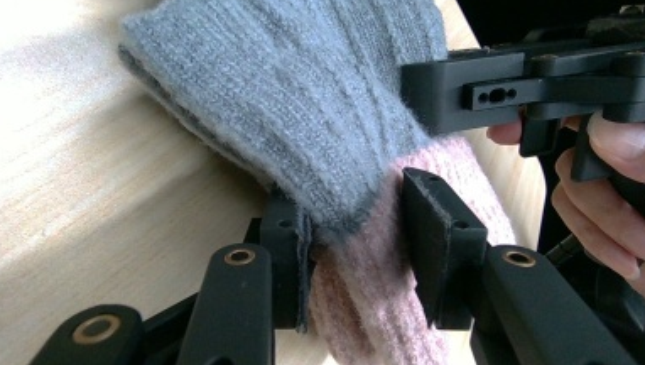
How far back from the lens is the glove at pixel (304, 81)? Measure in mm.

88

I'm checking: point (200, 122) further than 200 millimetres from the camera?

no

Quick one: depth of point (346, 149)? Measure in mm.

90

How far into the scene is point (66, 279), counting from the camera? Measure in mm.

82

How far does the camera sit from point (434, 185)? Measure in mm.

88

